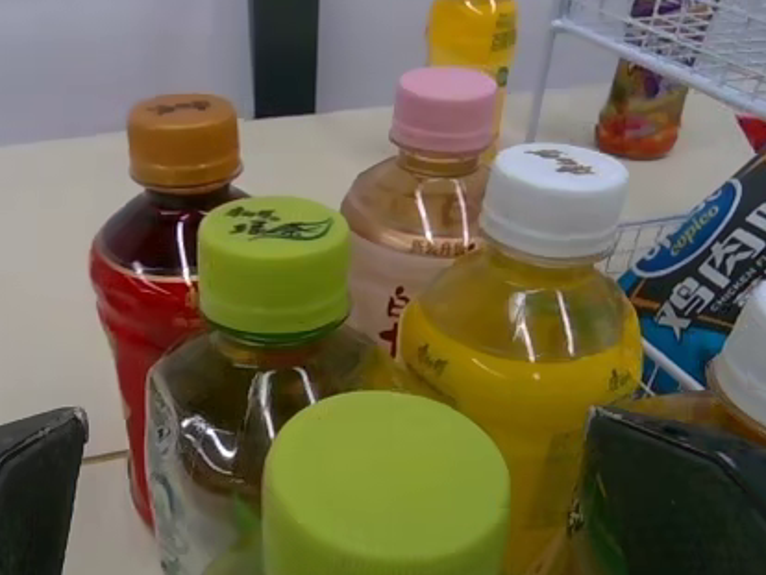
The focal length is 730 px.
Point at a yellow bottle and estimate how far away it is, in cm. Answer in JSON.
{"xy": [472, 13], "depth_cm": 48.1}
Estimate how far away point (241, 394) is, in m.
0.155
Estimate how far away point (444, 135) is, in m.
0.214
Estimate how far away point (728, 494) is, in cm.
7.2
